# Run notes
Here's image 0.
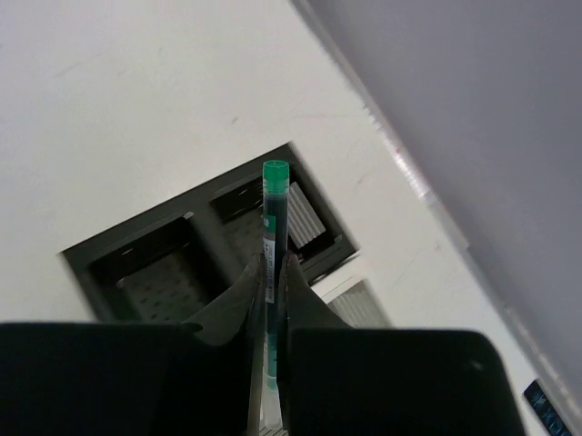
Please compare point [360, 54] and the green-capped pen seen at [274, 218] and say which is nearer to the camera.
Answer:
The green-capped pen seen at [274, 218].
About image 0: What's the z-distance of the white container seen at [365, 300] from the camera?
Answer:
29 cm.
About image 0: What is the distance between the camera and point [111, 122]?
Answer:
39 cm.
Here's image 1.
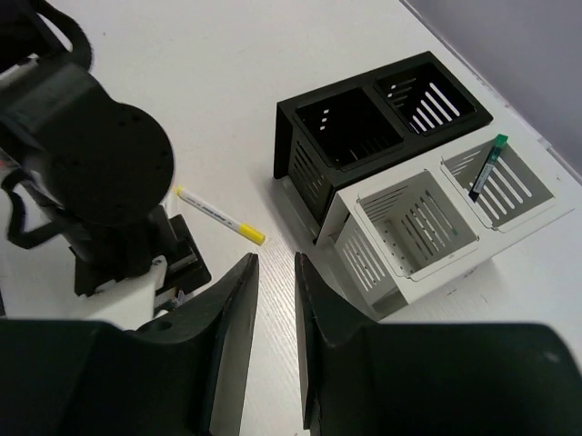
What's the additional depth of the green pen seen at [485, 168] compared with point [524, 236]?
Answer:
5 cm.
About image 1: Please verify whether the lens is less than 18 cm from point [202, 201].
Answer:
No.
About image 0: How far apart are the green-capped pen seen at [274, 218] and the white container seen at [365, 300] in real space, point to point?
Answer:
18 cm.
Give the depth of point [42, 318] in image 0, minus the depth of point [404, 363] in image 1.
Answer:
29 cm.
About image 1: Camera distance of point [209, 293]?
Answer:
10 cm.
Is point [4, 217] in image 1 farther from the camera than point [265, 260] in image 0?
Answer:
Yes.
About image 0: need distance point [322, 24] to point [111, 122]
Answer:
34 cm.
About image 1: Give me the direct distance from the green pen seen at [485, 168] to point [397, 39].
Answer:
35 cm.
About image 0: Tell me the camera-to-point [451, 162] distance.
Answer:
46 cm.
